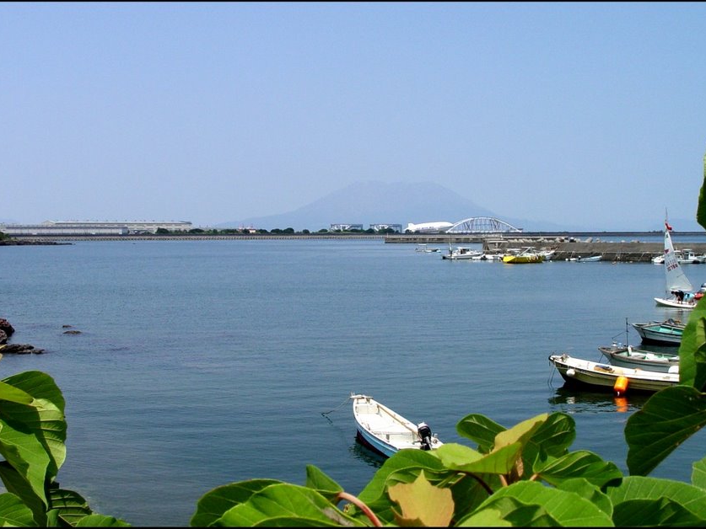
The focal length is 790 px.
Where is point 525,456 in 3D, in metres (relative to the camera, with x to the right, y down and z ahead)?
(0.33, 0.37, 1.52)

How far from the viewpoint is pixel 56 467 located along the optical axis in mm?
1816

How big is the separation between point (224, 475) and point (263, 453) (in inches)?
60.5

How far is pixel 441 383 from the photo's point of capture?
25.0 metres

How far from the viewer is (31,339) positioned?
35.6 meters

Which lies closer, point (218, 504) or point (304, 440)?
point (218, 504)

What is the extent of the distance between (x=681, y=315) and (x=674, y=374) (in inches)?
794

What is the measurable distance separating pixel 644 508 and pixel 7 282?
238 ft

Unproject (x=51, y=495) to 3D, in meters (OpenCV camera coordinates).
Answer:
(-0.77, 0.59, 2.01)

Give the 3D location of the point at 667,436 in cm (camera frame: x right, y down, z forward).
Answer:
(56, 31, 142)

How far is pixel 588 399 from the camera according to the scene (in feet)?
77.7

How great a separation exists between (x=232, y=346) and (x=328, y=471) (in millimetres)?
16798

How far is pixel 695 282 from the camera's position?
63786 mm

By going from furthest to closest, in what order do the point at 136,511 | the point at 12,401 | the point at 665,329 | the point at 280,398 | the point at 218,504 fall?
the point at 665,329 > the point at 280,398 > the point at 136,511 > the point at 12,401 > the point at 218,504

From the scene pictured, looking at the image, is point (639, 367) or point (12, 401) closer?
point (12, 401)

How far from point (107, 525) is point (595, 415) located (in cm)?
2185

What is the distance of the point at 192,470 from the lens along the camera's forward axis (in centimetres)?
1711

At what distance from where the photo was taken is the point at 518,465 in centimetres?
138

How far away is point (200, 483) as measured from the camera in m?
16.3

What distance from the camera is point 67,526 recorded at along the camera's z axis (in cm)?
196

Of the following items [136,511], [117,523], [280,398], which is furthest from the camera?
[280,398]

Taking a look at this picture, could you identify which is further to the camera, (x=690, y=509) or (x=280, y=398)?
(x=280, y=398)

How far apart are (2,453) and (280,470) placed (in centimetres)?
1589
